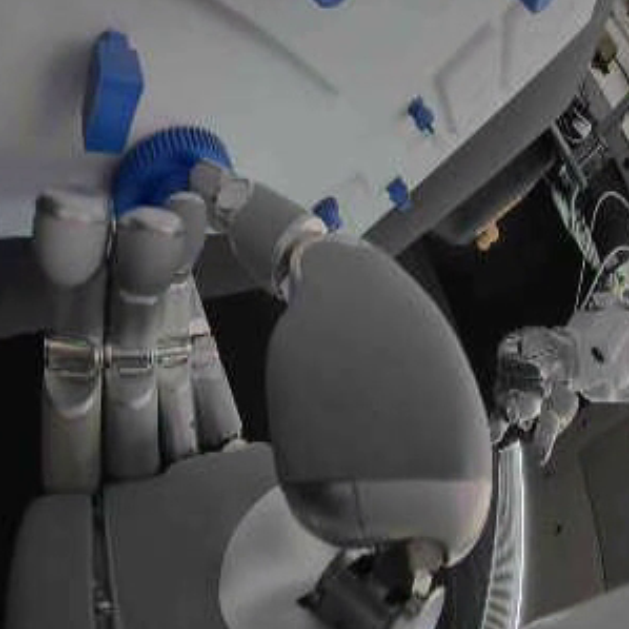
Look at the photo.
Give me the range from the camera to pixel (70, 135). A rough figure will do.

Pixel (70, 135) sits about 3 in away.

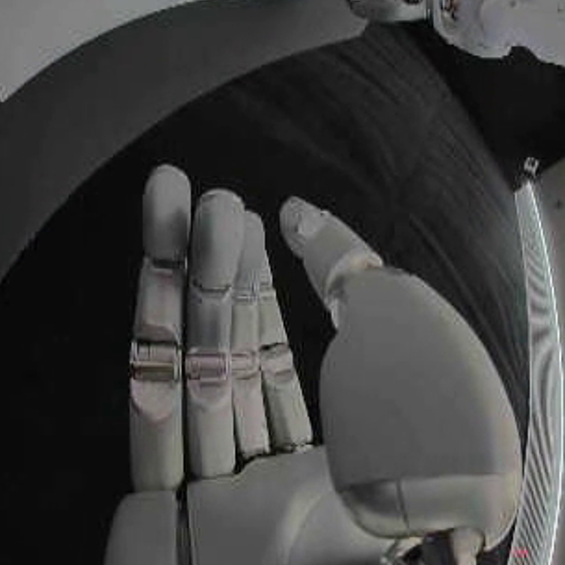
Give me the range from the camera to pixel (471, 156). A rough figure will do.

Pixel (471, 156) sits about 57 in away.

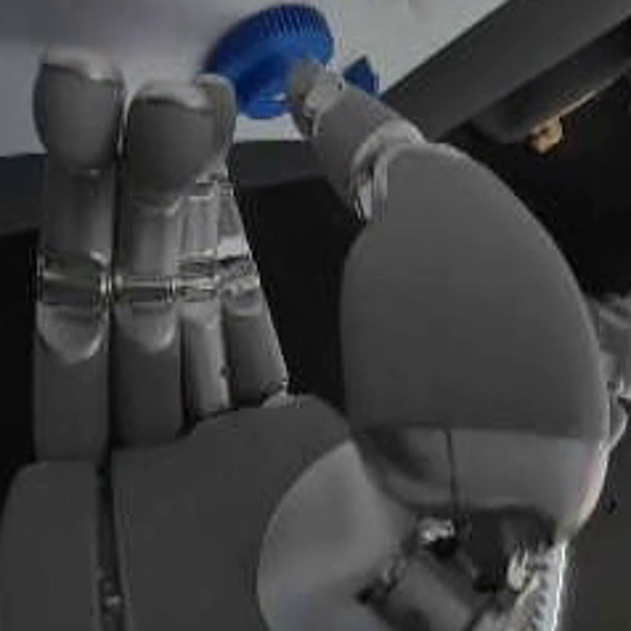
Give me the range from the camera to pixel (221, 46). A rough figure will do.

Pixel (221, 46) sits about 5 in away.

